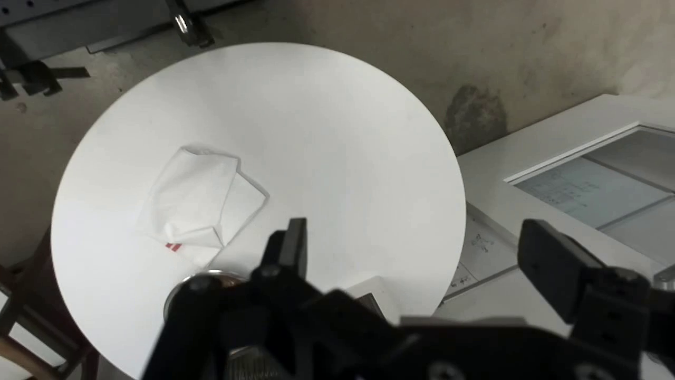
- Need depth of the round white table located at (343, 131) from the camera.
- approx. 801 millimeters
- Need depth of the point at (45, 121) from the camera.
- approx. 1304 millimeters
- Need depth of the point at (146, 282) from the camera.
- approx. 841 millimeters
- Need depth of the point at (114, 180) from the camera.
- approx. 754 millimeters
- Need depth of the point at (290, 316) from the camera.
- approx. 98 millimeters
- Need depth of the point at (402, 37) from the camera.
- approx. 1403 millimeters
